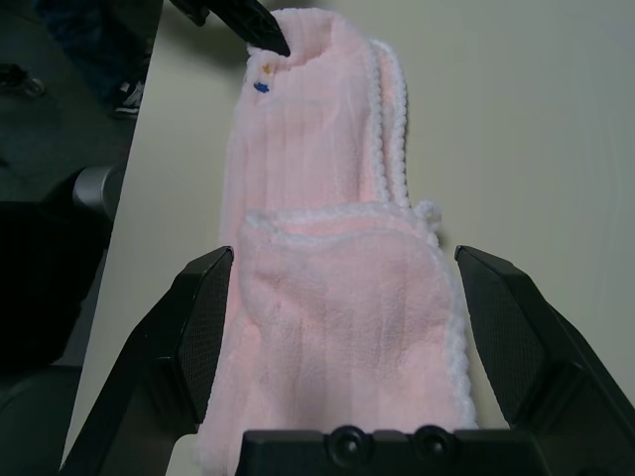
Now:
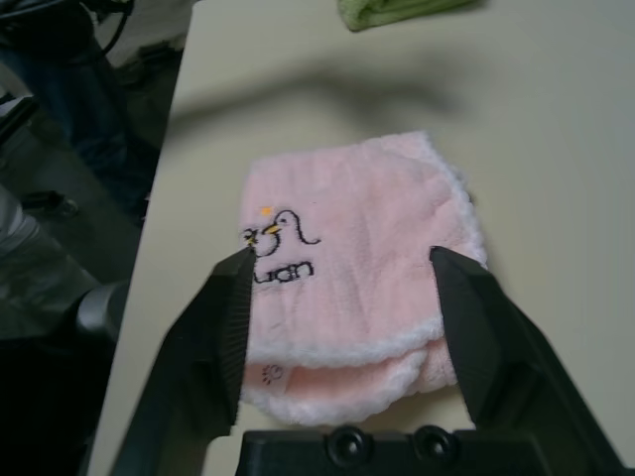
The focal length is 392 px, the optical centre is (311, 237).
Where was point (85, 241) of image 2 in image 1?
[54, 126]
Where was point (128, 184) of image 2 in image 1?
[103, 70]
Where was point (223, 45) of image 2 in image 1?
out of view
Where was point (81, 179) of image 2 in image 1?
[47, 57]
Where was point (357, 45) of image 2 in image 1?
out of view
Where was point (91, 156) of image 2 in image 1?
[62, 31]
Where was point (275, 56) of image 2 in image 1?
out of view
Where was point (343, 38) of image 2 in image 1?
out of view
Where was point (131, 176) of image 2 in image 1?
[106, 60]
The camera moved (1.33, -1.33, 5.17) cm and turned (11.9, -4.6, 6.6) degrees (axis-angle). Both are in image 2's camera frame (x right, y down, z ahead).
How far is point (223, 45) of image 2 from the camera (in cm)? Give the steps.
In image 1: out of view, so can't triangulate
Estimated depth ~ 47.6 cm
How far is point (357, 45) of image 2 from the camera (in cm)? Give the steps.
In image 1: out of view, so can't triangulate
Estimated depth ~ 40.6 cm
